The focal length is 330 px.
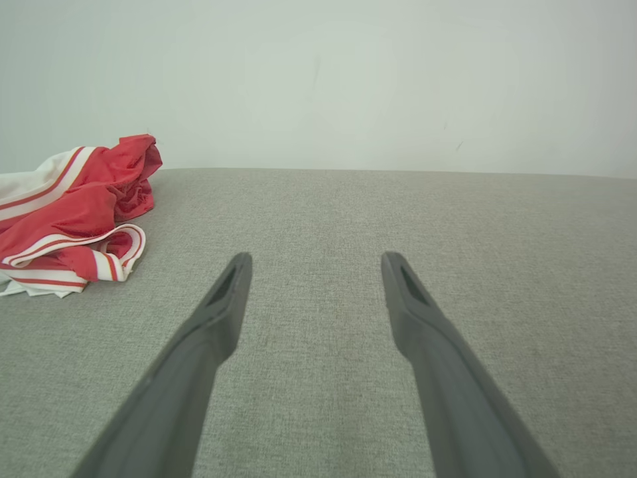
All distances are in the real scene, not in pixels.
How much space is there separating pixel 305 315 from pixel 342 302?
3.0 cm

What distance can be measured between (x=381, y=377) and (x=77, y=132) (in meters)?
0.729

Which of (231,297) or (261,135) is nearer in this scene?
(231,297)

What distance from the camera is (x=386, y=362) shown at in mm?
202

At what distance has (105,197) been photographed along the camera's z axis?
0.979 feet

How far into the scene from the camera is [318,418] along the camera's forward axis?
0.585ft

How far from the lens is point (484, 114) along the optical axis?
58.6 cm

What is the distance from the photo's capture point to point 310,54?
550mm

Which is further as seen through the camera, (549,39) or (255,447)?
(549,39)

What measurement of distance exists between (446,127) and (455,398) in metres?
0.622

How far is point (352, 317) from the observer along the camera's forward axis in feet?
0.755

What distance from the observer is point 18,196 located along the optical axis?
0.871 ft

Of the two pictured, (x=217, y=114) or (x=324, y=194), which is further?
(x=217, y=114)

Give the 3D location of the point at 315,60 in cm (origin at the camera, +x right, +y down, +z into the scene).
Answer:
(-0.4, -30.4, 55.3)

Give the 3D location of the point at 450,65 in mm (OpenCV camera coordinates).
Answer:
(223, -294, 550)

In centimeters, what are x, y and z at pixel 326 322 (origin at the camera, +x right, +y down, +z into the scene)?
(0.6, 5.9, 22.7)

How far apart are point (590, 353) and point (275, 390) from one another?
208 mm

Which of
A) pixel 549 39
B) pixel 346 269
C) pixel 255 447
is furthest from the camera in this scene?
pixel 549 39

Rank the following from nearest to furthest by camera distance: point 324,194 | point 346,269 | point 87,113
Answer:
1. point 346,269
2. point 324,194
3. point 87,113

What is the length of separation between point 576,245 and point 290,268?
0.264 meters

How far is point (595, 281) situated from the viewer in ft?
0.833

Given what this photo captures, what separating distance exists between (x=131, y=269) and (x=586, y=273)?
38.6cm

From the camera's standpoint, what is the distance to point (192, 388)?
64 mm
